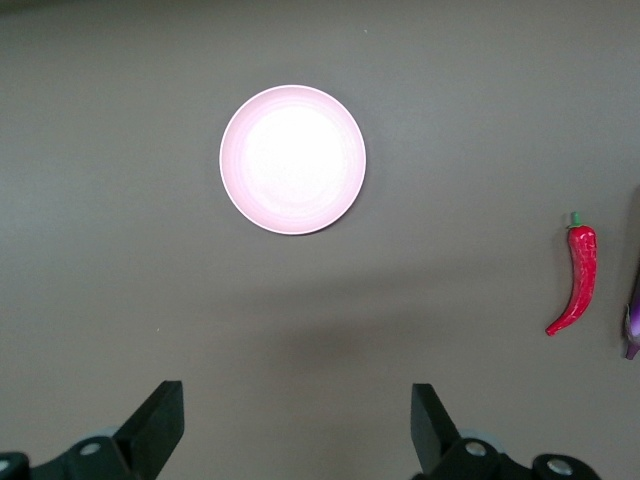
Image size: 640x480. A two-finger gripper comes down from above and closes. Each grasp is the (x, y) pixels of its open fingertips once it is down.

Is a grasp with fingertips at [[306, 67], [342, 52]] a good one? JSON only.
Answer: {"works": false, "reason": "misses"}

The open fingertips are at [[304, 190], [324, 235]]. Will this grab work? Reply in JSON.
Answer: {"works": true}

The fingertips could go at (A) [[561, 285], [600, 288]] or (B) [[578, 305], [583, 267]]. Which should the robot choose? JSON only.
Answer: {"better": "A", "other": "too_narrow"}

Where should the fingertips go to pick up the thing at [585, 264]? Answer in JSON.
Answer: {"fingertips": [[566, 277], [597, 279]]}

